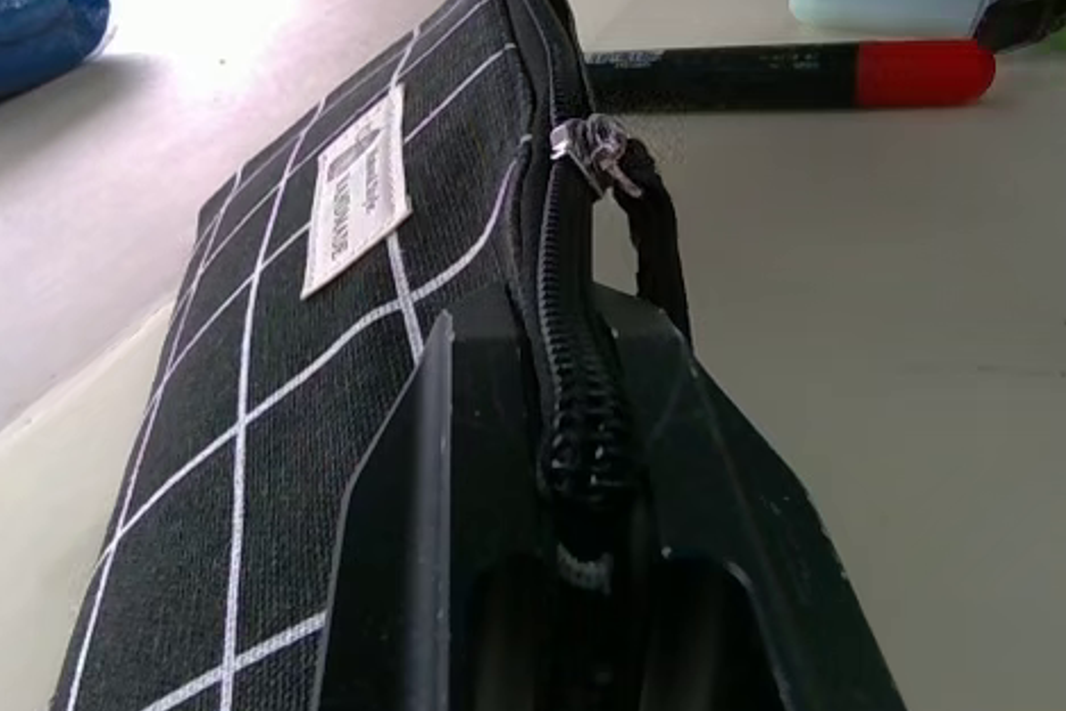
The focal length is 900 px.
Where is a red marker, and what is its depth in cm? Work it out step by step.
Pixel: (848, 73)
Endpoints: (790, 46), (791, 107)
Apparent size = sqrt((791 - 790)^2 + (107 - 46)^2) = 61 px
Actual size: about 1.7 cm
Distance = focal length * actual size / apparent size = 900 * 1.7 / 61 = 25.1 cm
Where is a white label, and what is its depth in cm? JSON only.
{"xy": [360, 203], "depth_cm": 16.6}
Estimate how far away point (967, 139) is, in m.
0.220
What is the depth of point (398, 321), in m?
0.132
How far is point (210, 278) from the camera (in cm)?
20.0
